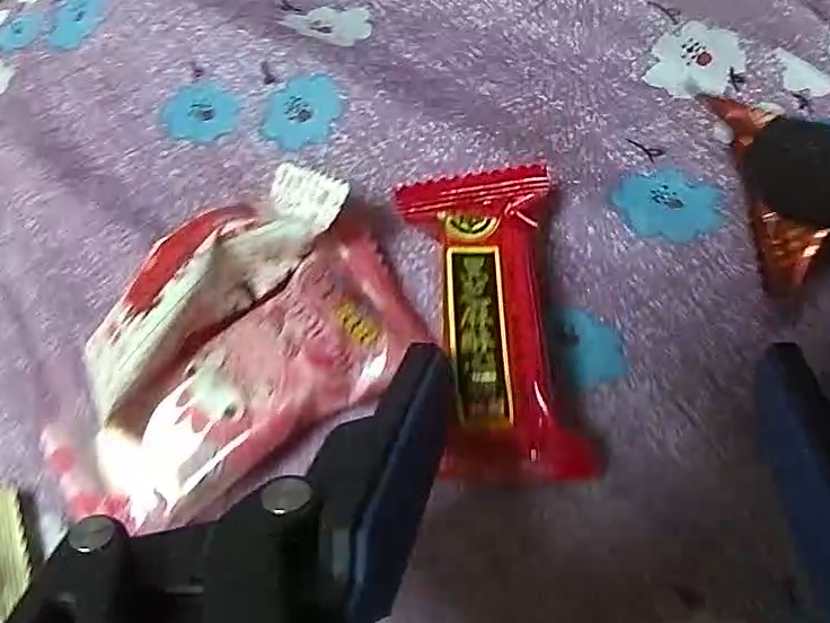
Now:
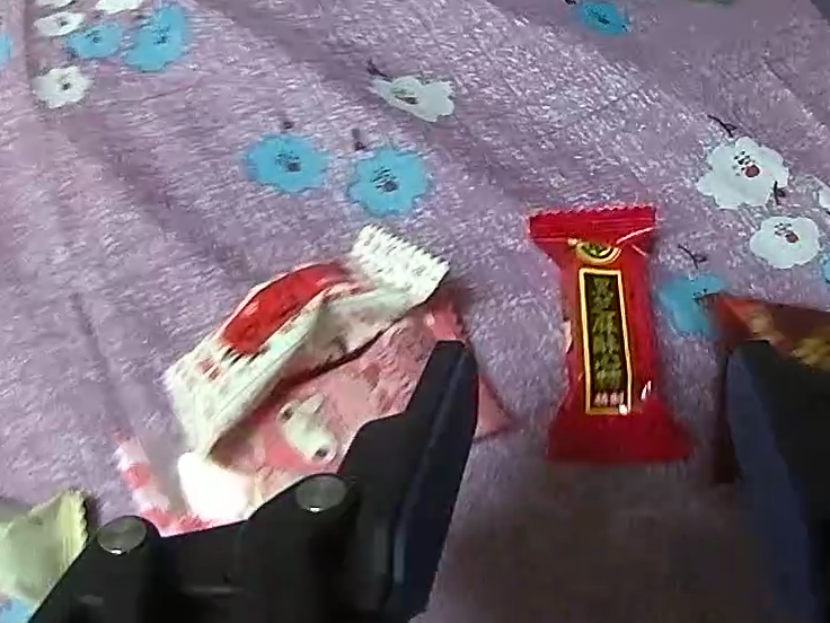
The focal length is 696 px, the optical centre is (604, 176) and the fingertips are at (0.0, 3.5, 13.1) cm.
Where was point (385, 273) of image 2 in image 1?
[294, 207]
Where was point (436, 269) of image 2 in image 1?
[340, 190]
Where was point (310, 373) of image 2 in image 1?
[218, 325]
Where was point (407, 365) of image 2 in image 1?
[314, 302]
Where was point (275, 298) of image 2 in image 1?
[174, 248]
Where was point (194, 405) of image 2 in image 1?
[100, 373]
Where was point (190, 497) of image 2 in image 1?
[108, 474]
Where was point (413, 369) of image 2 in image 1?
[322, 310]
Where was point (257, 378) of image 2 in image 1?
[151, 333]
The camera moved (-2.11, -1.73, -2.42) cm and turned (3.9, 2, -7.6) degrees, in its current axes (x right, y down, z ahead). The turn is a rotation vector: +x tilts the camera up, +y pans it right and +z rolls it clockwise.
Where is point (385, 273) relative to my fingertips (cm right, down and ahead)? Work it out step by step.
Same point in image 1: (294, 207)
Lens distortion: too large to triangulate
Depth ≈ 16.4 cm
Right of the camera ≈ -5.4 cm
Down from the camera ≈ 2.4 cm
From the fingertips = (right, down, depth) - fingertips = (-5.4, 2.4, 16.4) - (0.0, 3.5, 13.1) = (-5.4, -1.1, 3.3) cm
Is that point where the fingertips would close? no
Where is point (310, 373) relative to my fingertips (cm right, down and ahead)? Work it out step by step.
Same point in image 1: (218, 325)
Lens distortion: too large to triangulate
Depth ≈ 14.1 cm
Right of the camera ≈ -6.6 cm
Down from the camera ≈ 4.4 cm
From the fingertips = (right, down, depth) - fingertips = (-6.6, 4.4, 14.1) - (0.0, 3.5, 13.1) = (-6.6, 0.9, 1.0) cm
Is that point where the fingertips would close? no
